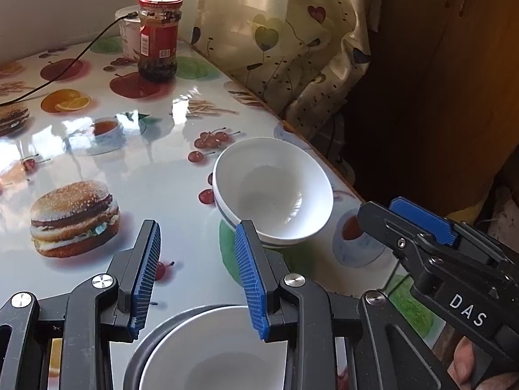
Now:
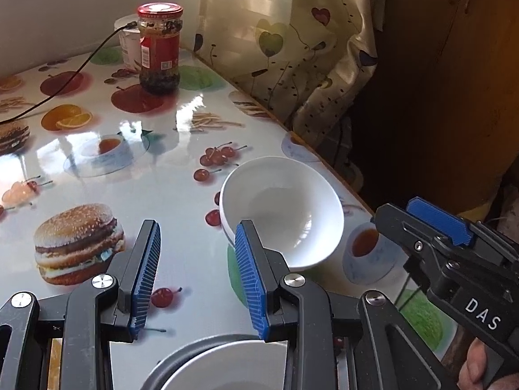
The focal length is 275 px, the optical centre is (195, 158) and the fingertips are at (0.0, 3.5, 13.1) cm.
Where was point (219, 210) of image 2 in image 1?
[213, 189]
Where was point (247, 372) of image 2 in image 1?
[238, 340]
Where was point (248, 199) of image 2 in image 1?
[240, 177]
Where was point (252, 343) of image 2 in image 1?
[242, 311]
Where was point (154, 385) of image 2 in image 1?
[144, 355]
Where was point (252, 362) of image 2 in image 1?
[244, 332]
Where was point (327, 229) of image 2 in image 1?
[316, 208]
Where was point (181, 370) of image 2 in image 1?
[169, 337]
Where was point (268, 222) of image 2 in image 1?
[260, 202]
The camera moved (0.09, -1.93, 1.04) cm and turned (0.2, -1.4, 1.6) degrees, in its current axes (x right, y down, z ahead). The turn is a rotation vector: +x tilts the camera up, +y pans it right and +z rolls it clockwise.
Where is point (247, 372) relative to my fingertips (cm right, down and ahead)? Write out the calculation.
Same point in image 1: (238, 340)
Lens distortion: too large to triangulate
Estimated depth ≈ 12.5 cm
Right of the camera ≈ 3.1 cm
Down from the camera ≈ 12.8 cm
From the fingertips = (right, down, depth) − fingertips = (3.1, 12.8, 12.5) − (0.0, 3.5, 13.1) = (3.1, 9.3, -0.6) cm
Between the fingers? no
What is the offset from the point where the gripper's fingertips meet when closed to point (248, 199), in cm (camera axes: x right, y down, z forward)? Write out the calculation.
Same point in image 1: (240, 177)
Lens distortion: small
Corrected for the turn = (240, 177) rotated by (-0.2, 1.4, -1.6) degrees = (247, 177)
Shift in y = 177 − 199 = -22 px
Pixels from centre = 177 − 158 = 19 px
Depth = (focal length × move down − pixels from centre × move ahead) / shift = (275 × (-1.93) − 19 × 1.04) / (-22) = (-530.75 − 19.76) / (-22) = -550.51 / (-22) = 25.0 cm
Right of the camera = (x − centre x) × depth / focal length = (248 − 195) × 25.0 / 275 = 4.8 cm
Down from the camera = (y − centre y) × depth / focal length = (199 − 158) × 25.0 / 275 = 3.7 cm
From the fingertips = (right, down, depth) − fingertips = (4.8, 3.7, 25.0) − (0.0, 3.5, 13.1) = (4.8, 0.2, 11.9) cm
Between the fingers? no
